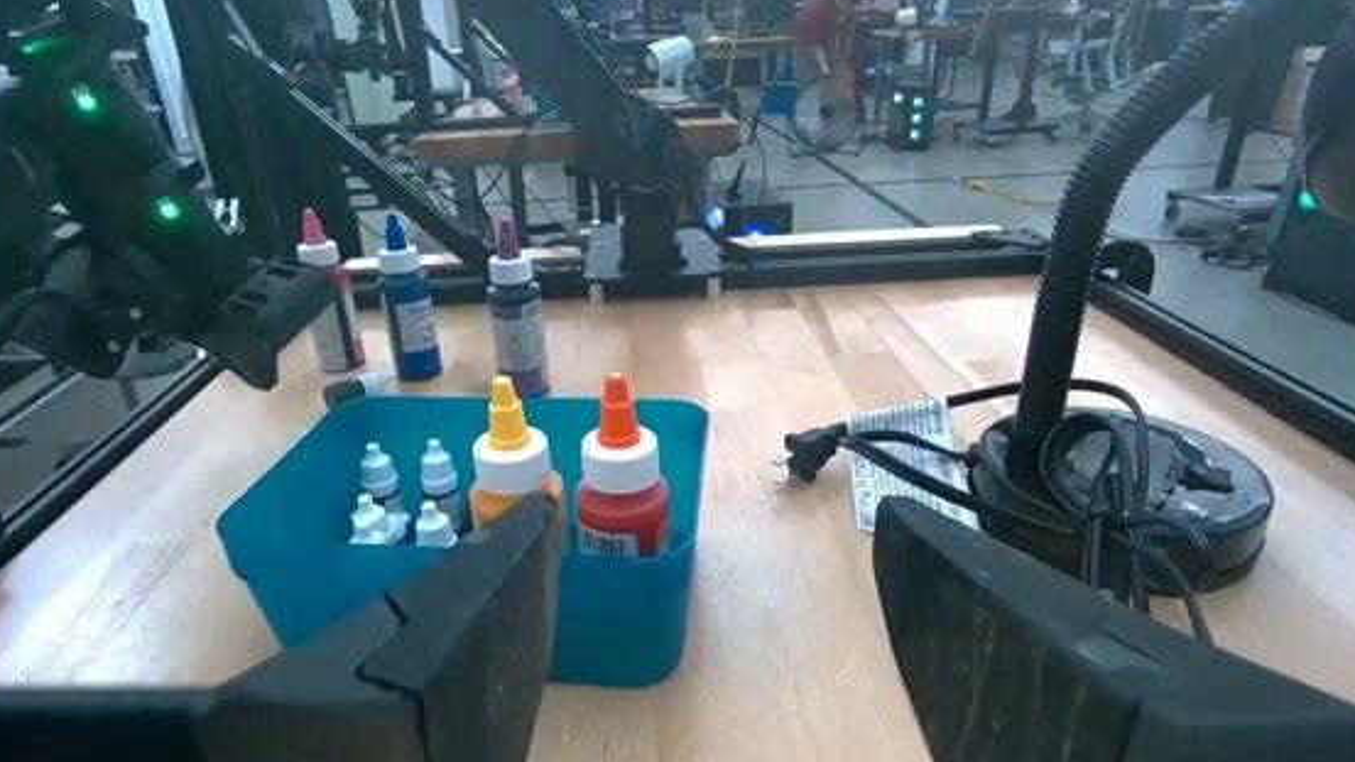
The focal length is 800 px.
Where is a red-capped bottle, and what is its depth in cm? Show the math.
Pixel: (621, 493)
Opposite edges: (623, 378), (623, 554)
Apparent span = 554 - 378 = 176 px
Real span ≈ 6.1 cm
Distance from the camera = focal length × real span / apparent span = 800 × 6.1 / 176 = 27.7 cm
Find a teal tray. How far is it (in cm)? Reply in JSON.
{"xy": [309, 577], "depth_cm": 28.5}
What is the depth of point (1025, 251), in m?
0.745
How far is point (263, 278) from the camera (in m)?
0.401
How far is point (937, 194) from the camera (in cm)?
353.6
